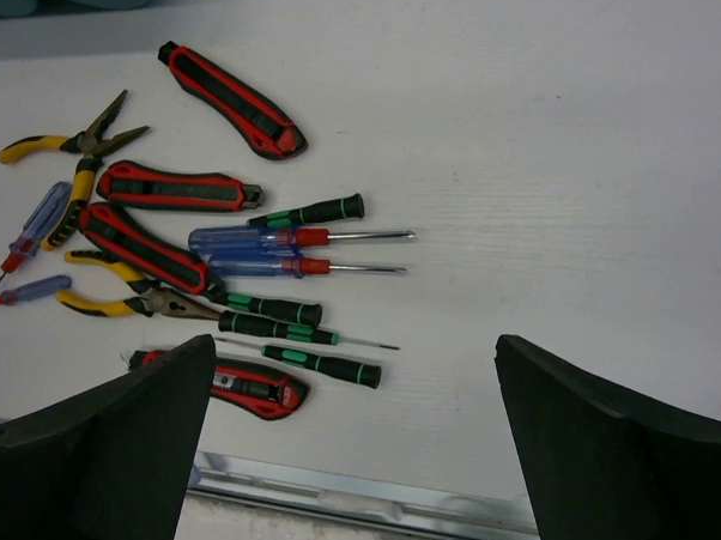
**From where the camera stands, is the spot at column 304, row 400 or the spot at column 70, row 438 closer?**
Should be the spot at column 70, row 438.

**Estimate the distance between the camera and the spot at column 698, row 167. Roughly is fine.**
32 cm.

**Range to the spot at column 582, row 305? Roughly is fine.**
33 cm.

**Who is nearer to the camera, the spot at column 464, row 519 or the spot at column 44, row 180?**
the spot at column 464, row 519

